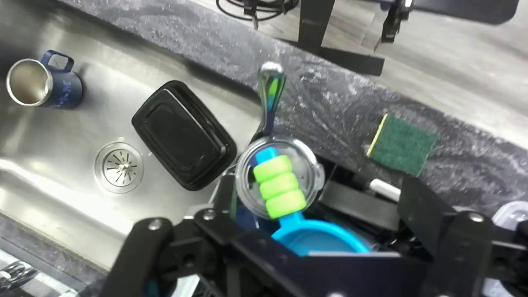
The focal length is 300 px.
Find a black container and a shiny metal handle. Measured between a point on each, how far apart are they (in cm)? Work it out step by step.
Black container: pixel (182, 133), depth ≈ 63.6 cm
Shiny metal handle: pixel (272, 76), depth ≈ 29.6 cm
Difference in the image plane ≈ 18.3 cm
Depth difference = 63.6 − 29.6 = 34.0 cm
Straight-line distance = √(difference in the image plane² + depth difference²) = √(18.3² + 34.0²) = 38.6 cm
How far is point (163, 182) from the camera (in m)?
0.689
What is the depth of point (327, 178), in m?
0.321
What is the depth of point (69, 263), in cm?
55.1
